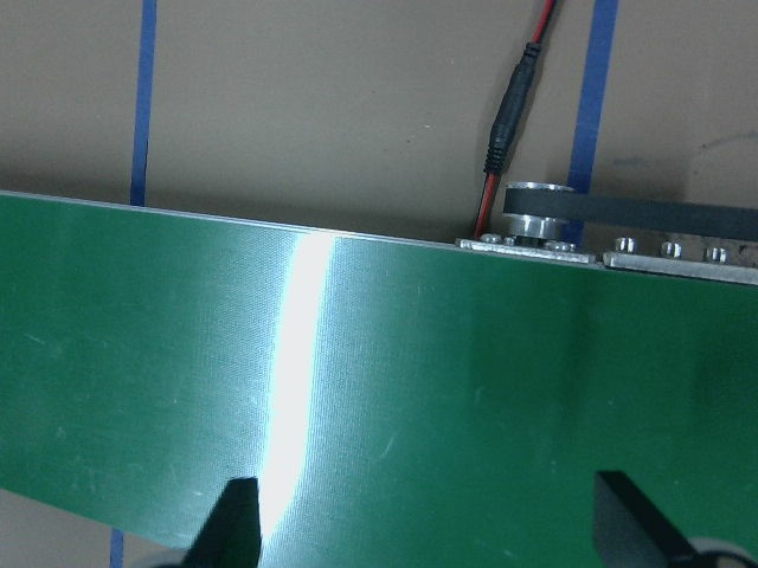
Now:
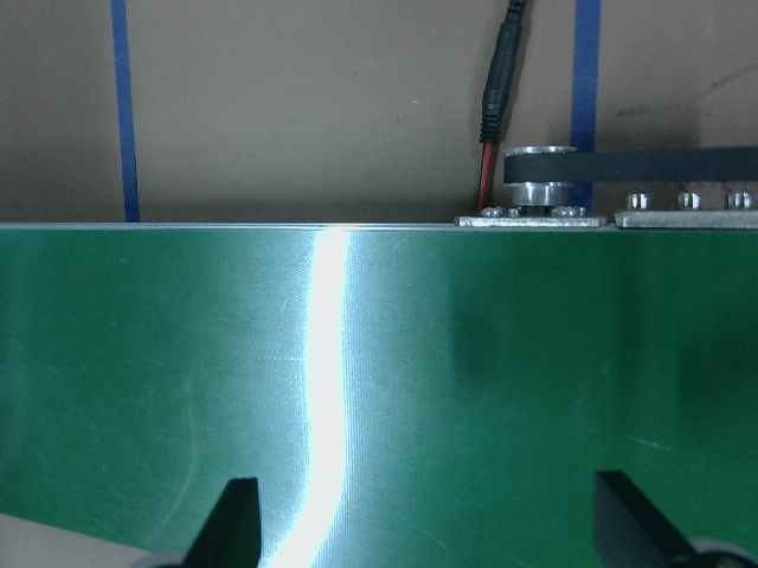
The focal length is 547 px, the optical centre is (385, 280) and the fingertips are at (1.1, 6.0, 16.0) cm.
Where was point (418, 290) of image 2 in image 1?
[411, 301]
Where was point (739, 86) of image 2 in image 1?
[726, 151]
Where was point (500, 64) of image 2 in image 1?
[511, 102]
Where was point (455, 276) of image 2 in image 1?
[448, 292]
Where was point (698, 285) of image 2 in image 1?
[671, 327]
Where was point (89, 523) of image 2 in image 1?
[78, 503]
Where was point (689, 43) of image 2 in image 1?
[686, 106]
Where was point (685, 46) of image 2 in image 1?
[681, 109]
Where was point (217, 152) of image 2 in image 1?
[229, 149]
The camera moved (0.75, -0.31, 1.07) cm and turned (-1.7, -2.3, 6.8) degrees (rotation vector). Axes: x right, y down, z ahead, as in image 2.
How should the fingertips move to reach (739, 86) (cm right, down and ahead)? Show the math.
Same point in image 1: (726, 151)
Lens distortion: small
Corrected for the turn = (726, 151) rotated by (1.7, 2.3, -6.8) degrees = (741, 88)
Shift in x = 741 - 739 = 2 px, too small to triangulate
Depth by eye: about 21.0 cm
Right of the camera = (x - centre x) * depth / focal length = (739 - 385) * 21.0 / 547 = 13.6 cm
Down from the camera = (y - centre y) * depth / focal length = (86 - 280) * 21.0 / 547 = -7.4 cm
From the fingertips = (right, down, depth) - fingertips = (13.6, -7.4, 21.0) - (1.1, 6.0, 16.0) = (12.5, -13.4, 5.0) cm
Between the fingers? no
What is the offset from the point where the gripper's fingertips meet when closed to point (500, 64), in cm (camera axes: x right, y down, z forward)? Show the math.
Same point in image 1: (511, 102)
Lens distortion: small
Corrected for the turn = (511, 102) rotated by (1.7, 2.3, -6.8) degrees = (512, 67)
Shift in x = 512 - 500 = 12 px
Pixels from centre = 512 - 385 = 127 px
Depth = (focal length * move right - pixels from centre * move ahead) / shift = (547 * 0.75 - 127 * 1.07) / 12 = (410.25 - 135.89) / 12 = 274.36 / 12 = 22.9 cm
Right of the camera = (x - centre x) * depth / focal length = (500 - 385) * 22.9 / 547 = 4.8 cm
Down from the camera = (y - centre y) * depth / focal length = (64 - 280) * 22.9 / 547 = -9.0 cm
From the fingertips = (right, down, depth) - fingertips = (4.8, -9.0, 22.9) - (1.1, 6.0, 16.0) = (3.7, -15.0, 6.9) cm
Between the fingers? no
